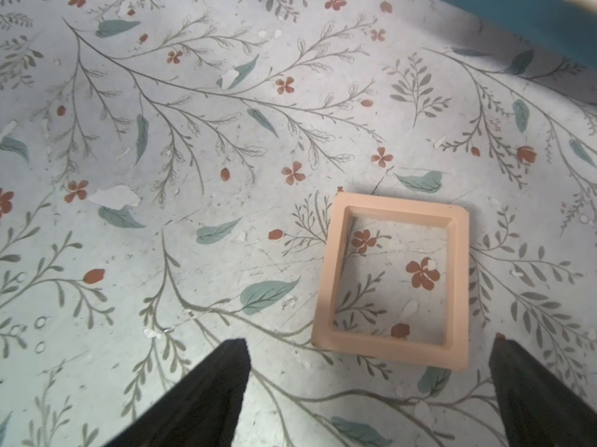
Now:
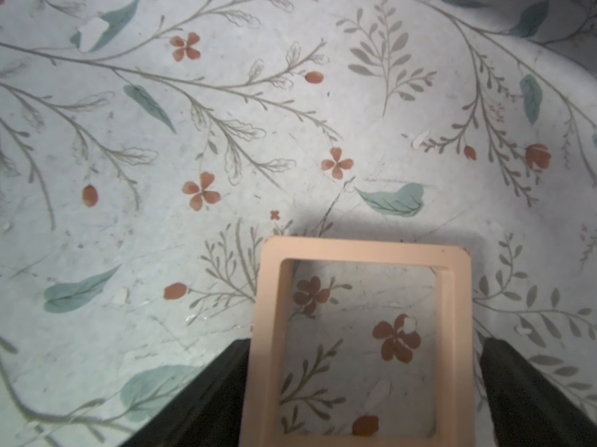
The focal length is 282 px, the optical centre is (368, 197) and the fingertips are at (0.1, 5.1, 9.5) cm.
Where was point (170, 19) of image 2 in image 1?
[276, 69]
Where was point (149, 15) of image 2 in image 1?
[263, 67]
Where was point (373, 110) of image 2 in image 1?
[406, 123]
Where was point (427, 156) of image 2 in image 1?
[444, 153]
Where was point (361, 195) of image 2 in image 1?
[398, 178]
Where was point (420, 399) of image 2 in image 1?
[439, 315]
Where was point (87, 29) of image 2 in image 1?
[226, 76]
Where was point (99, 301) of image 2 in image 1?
[228, 238]
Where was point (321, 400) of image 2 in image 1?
[370, 310]
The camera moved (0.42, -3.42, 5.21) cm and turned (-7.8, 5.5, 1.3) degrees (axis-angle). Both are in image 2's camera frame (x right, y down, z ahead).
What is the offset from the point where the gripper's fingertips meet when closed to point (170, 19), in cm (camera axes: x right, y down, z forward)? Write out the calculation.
Same point in image 1: (276, 69)
Lens distortion: small
Without the rotation = (276, 69) rotated by (7.8, -5.5, -1.3) degrees = (233, 16)
Shift in x = 233 - 170 = 63 px
Pixels from centre = 233 - 368 = -135 px
Depth = (focal length * move right - pixels from centre * move ahead) / shift = (282 * 0.42 - (-135) * 5.21) / 63 = (118.44 - (-703.35)) / 63 = 821.79 / 63 = 13.0 cm
Right of the camera ≈ -9.2 cm
Down from the camera ≈ -7.7 cm
Offset = (right, down, depth) - fingertips = (-9.2, -7.7, 13.0) - (0.1, 5.1, 9.5) = (-9.3, -12.8, 3.5) cm
If I closed now, would that point be between the fingertips? no
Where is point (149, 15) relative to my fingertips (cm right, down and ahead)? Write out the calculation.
Same point in image 1: (263, 67)
Lens distortion: small
Without the rotation = (263, 67) rotated by (7.8, -5.5, -1.3) degrees = (217, 13)
Shift in x = 217 - 149 = 68 px
Pixels from centre = 217 - 368 = -151 px
Depth = (focal length * move right - pixels from centre * move ahead) / shift = (282 * 0.42 - (-151) * 5.21) / 68 = (118.44 - (-786.71)) / 68 = 905.15 / 68 = 13.3 cm
Right of the camera ≈ -10.4 cm
Down from the camera ≈ -8.0 cm
Offset = (right, down, depth) - fingertips = (-10.4, -8.0, 13.3) - (0.1, 5.1, 9.5) = (-10.5, -13.1, 3.8) cm
If I closed now, would that point be between the fingertips? no
